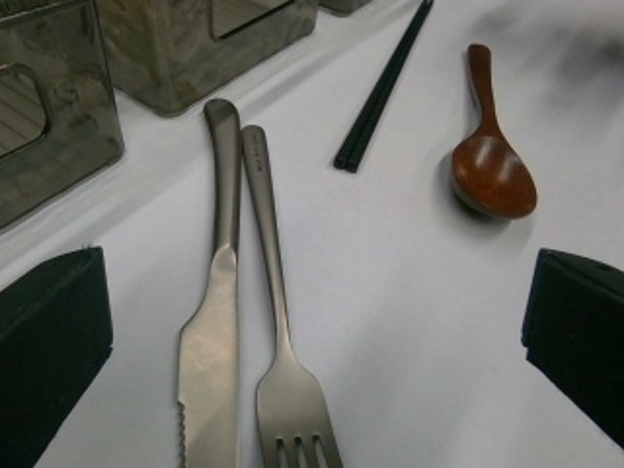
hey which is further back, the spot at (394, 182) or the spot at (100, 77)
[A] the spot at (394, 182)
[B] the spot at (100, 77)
[A] the spot at (394, 182)
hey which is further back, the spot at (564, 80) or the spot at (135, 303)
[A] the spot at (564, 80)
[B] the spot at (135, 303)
[A] the spot at (564, 80)
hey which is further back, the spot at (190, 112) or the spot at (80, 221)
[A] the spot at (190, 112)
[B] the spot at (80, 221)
[A] the spot at (190, 112)
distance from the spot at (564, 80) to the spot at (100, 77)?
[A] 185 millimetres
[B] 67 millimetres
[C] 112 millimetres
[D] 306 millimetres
[D] 306 millimetres
